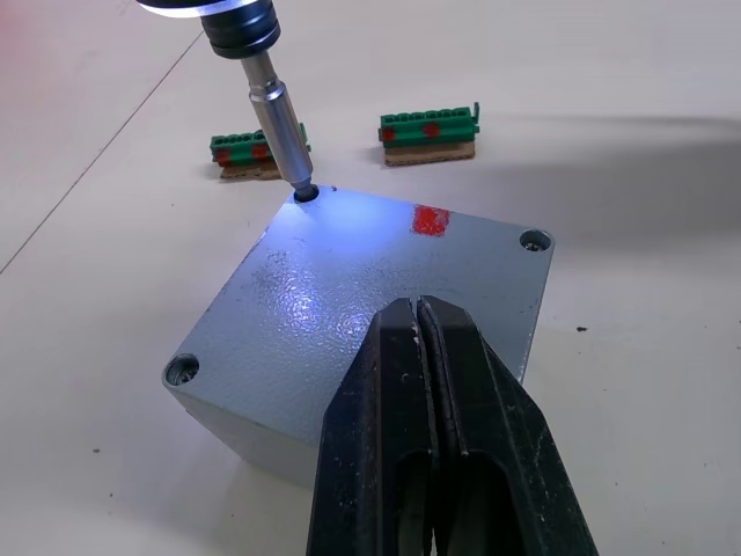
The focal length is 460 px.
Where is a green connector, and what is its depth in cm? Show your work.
Pixel: (435, 126)
Edge pixels: (379, 134), (477, 121)
Size in the image = sqrt((477 - 379)^2 + (134 - 121)^2) = 99 px
Real size ≈ 4.7 cm
Distance = focal length * real size / size in the image = 460 * 4.7 / 99 = 21.8 cm
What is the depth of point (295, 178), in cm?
12.9
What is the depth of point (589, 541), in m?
0.053
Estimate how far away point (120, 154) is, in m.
0.261
